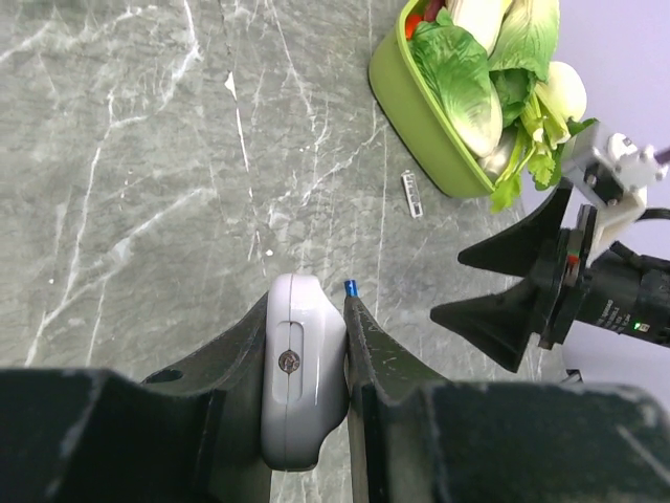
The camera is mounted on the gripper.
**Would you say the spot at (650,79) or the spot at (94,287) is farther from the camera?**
the spot at (650,79)

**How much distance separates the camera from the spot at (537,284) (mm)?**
~259 millimeters

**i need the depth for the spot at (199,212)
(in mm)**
~329 millimeters

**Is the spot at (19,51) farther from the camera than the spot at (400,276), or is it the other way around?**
the spot at (400,276)

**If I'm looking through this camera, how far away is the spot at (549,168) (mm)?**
~516 millimeters

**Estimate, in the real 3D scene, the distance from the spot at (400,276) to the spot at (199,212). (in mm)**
~246 millimeters

